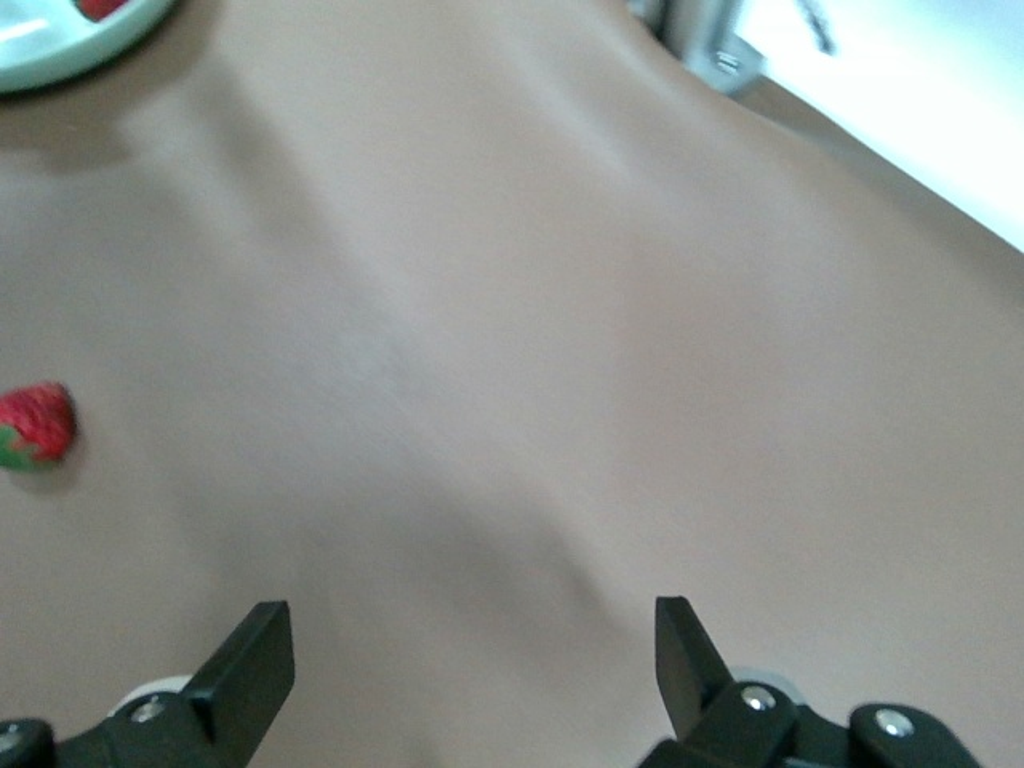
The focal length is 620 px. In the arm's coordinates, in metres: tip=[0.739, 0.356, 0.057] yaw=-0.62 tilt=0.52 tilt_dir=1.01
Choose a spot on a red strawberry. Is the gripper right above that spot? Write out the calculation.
Red strawberry: at (37, 415)
Spot straight below the gripper: (489, 620)
Gap right in the picture ≈ -0.175 m
Gap up in the picture ≈ 0.077 m
Picture right, in the arm's axes = (cos(yaw), sin(yaw)) = (cos(-0.62), sin(-0.62)) = (0.814, -0.581)
Picture up, in the arm's axes = (-sin(yaw), cos(yaw)) = (0.581, 0.814)
Move = gap right × picture right + gap up × picture up = -0.175 × (0.814, -0.581) + 0.077 × (0.581, 0.814) = (-0.098, 0.164) m
Goal = tip + move = (0.739, 0.356) + (-0.098, 0.164) = (0.641, 0.520) m
Length of the move = √((-0.098)² + 0.164²) = 0.191 m
Lined up (within 0.02 m)? 0.191 ≥ 0.02, so no
